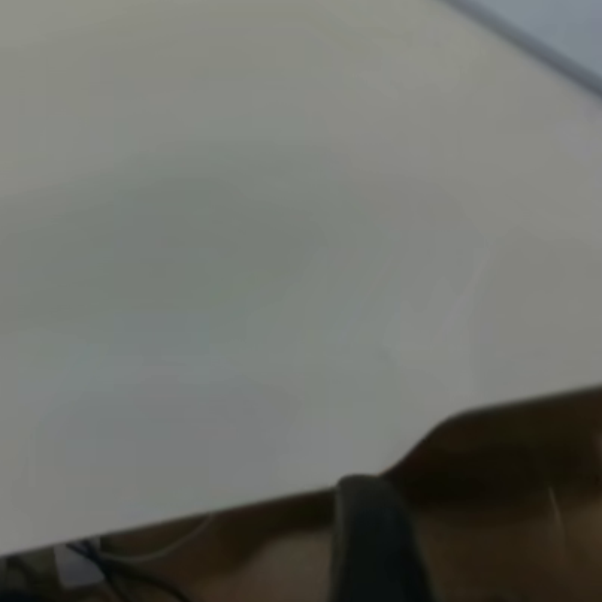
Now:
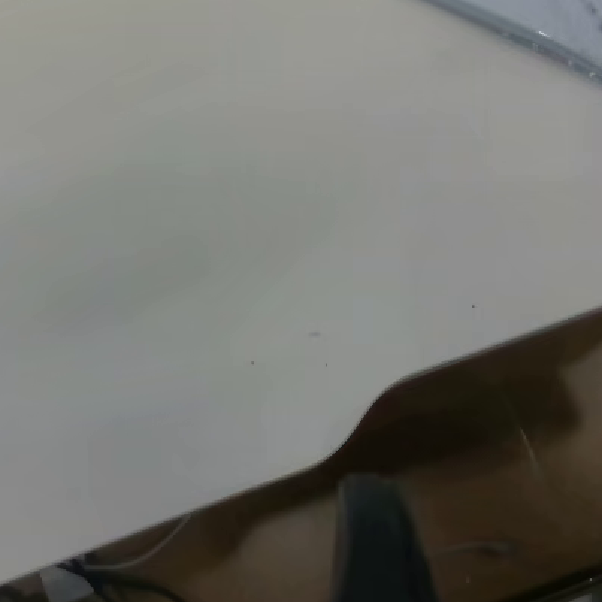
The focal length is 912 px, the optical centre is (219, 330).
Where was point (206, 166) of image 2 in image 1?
[303, 182]
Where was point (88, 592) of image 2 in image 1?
[99, 579]
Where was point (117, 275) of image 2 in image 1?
[204, 272]
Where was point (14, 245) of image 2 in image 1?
[112, 230]
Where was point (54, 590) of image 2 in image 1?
[66, 572]
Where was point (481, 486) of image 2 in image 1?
[501, 537]
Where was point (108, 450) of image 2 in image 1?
[173, 435]
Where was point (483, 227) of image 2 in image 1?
[560, 278]
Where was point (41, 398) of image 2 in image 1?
[117, 376]
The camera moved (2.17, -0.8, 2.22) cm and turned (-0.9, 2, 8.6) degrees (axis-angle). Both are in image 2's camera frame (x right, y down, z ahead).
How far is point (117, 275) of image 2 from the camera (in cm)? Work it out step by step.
Match in image 1: (204, 272)
Lens distortion: small
With the camera's turn undone = (204, 272) rotated by (0.9, -2, -8.6) degrees = (163, 263)
Parallax in x = 163 - 117 = 46 px
Pixels from centre = 163 - 219 = -56 px
Depth = (focal length * move right - pixels from centre * move ahead) / parallax = (912 * 2.17 - (-56) * 2.22) / 46 = (1979.04 - (-124.32)) / 46 = 2103.36 / 46 = 45.7 cm
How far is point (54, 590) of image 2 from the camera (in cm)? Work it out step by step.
Match in image 1: (66, 572)
Lens distortion: small
With the camera's turn undone = (66, 572) rotated by (0.9, -2, -8.6) degrees = (71, 581)
Parallax in x = 71 - 54 = 17 px
Pixels from centre = 71 - 219 = -148 px
Depth = (focal length * move right - pixels from centre * move ahead) / parallax = (912 * 2.17 - (-148) * 2.22) / 17 = (1979.04 - (-328.56)) / 17 = 2307.6 / 17 = 135.7 cm
